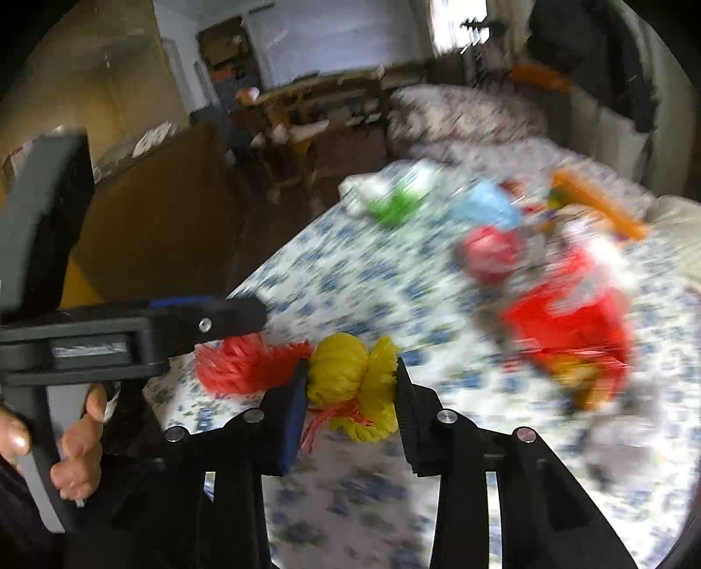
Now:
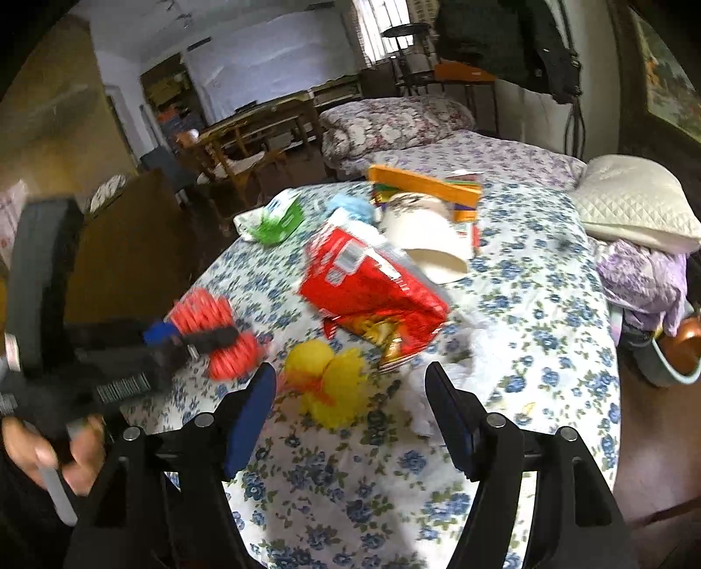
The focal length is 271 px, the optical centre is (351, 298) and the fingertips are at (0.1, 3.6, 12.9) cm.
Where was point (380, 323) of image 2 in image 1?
[583, 365]
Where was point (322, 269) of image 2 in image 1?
[548, 293]
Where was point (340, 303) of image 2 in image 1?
[553, 337]
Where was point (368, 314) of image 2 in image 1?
[573, 353]
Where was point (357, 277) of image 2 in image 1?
[591, 310]
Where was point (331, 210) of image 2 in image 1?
[478, 201]
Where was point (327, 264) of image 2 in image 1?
[556, 289]
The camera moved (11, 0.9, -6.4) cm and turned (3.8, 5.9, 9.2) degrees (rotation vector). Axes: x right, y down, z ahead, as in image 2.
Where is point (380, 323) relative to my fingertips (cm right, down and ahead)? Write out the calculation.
Match in image 1: (583, 365)
Lens distortion: too large to triangulate
Depth ≈ 18.6 cm
Right of the camera = (x - centre x) × depth / focal length = (380 - 351) × 18.6 / 271 = 2.0 cm
Down from the camera = (y - centre y) × depth / focal length = (323 - 298) × 18.6 / 271 = 1.7 cm
Offset = (right, down, depth) - fingertips = (2.0, 1.7, 18.6) - (0.1, 3.6, 12.9) = (1.9, -1.9, 5.7) cm
If I closed now, would that point be between the fingertips? no
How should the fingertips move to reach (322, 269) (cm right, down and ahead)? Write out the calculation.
Match in image 1: (548, 293)
Lens distortion: too large to triangulate
Depth ≈ 18.4 cm
Right of the camera = (x - centre x) × depth / focal length = (322 - 351) × 18.4 / 271 = -2.0 cm
Down from the camera = (y - centre y) × depth / focal length = (269 - 298) × 18.4 / 271 = -2.0 cm
Offset = (right, down, depth) - fingertips = (-2.0, -2.0, 18.4) - (0.1, 3.6, 12.9) = (-2.1, -5.6, 5.5) cm
If I closed now, would that point be between the fingertips? no
